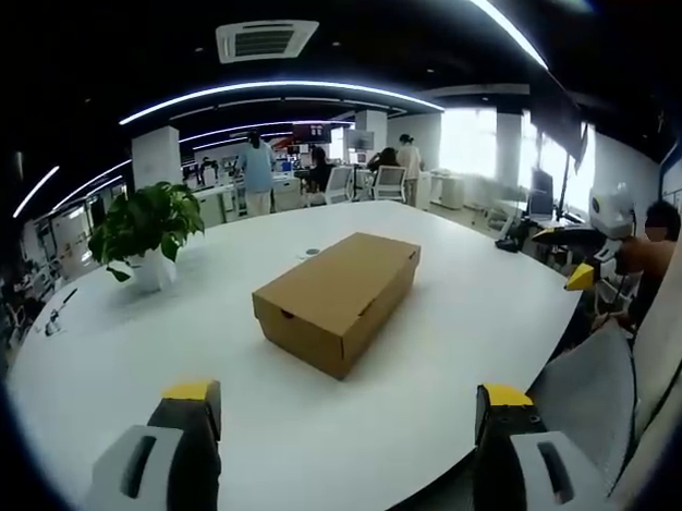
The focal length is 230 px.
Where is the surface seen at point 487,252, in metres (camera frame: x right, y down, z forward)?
(0.491, -0.022, 0.661)

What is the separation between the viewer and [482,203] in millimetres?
4147

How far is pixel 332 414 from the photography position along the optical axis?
8.94 inches

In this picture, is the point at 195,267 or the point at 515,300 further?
the point at 195,267

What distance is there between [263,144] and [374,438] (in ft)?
9.847

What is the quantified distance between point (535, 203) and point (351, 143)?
3339 millimetres

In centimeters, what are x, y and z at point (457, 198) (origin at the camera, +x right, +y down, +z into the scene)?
(242.1, -124.9, 431.9)

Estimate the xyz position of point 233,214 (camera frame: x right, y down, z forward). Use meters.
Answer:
(-1.583, -0.640, 3.110)

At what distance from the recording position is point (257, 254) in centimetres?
66.8

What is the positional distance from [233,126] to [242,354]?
265.54 inches

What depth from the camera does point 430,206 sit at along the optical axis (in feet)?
14.931

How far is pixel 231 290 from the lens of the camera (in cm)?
49.0

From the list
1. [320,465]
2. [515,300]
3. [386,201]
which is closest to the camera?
[320,465]

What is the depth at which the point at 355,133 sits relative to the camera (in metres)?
3.509

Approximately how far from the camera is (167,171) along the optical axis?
12.751 ft

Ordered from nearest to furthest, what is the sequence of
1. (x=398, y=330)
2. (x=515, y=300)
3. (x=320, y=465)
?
1. (x=320, y=465)
2. (x=398, y=330)
3. (x=515, y=300)

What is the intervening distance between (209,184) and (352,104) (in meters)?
3.971

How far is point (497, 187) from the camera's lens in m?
3.809

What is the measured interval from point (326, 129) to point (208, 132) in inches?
165.01

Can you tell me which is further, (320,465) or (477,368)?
(477,368)

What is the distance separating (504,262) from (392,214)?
1.896 feet

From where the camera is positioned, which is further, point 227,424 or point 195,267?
point 195,267

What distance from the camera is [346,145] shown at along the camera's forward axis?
139.50 inches
